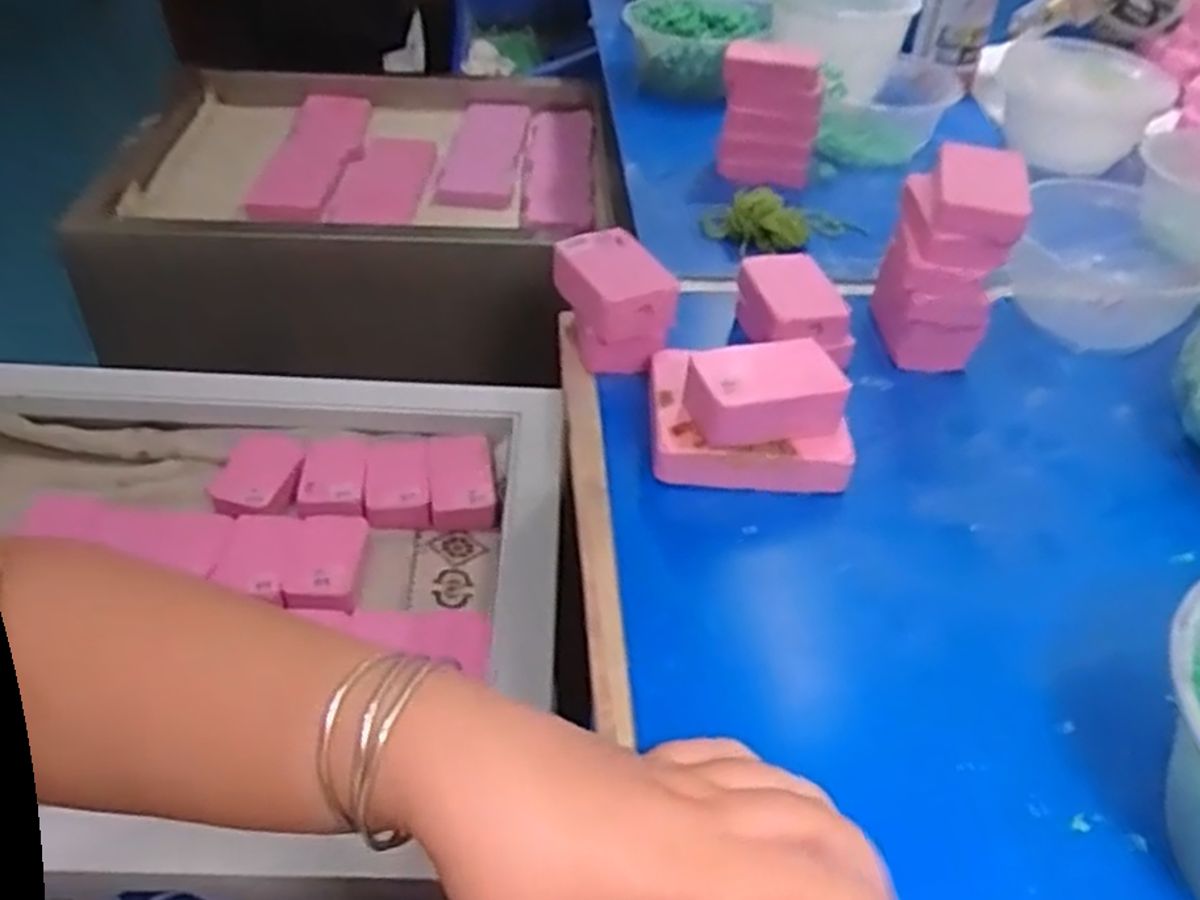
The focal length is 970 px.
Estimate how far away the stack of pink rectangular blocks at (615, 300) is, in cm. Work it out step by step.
Opposite edges: (615, 227), (615, 374)
Physical span ~ 8.4 cm
Span in pixels = 374 - 227 = 147 px
Distance from the camera = focal length * physical span / span in pixels = 970 * 8.4 / 147 = 55.4 cm
